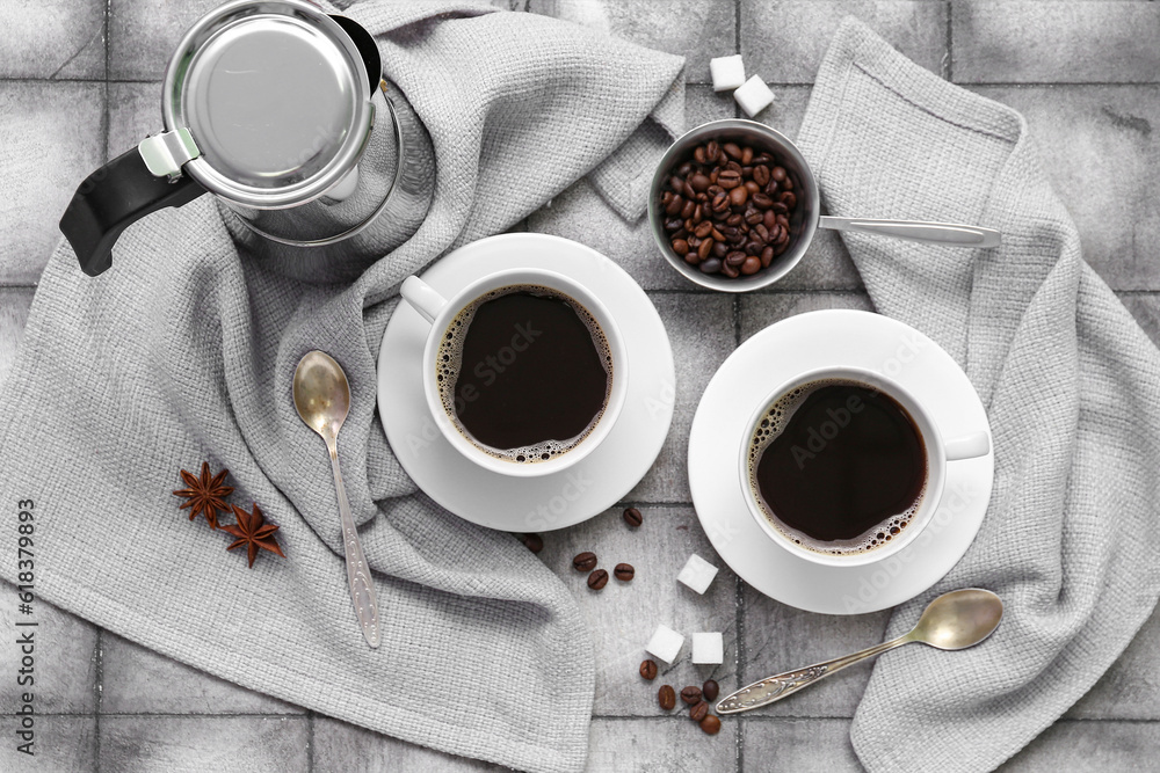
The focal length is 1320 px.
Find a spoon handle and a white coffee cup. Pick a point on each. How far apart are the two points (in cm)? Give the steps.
Spoon handle: pixel (356, 558), depth ≈ 64.9 cm
White coffee cup: pixel (929, 444), depth ≈ 60.5 cm
Gap in the image plane ≈ 27.7 cm
Depth gap = 64.9 - 60.5 = 4.4 cm
Straight-line distance = √(gap in the image plane² + depth gap²) = √(27.7² + 4.4²) = 28.0 cm
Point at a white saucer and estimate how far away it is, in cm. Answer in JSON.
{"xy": [784, 365], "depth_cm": 63.7}
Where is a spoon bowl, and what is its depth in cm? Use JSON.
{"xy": [958, 619], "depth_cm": 65.7}
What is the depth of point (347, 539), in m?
0.65
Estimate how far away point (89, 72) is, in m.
0.68
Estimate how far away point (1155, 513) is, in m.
0.66
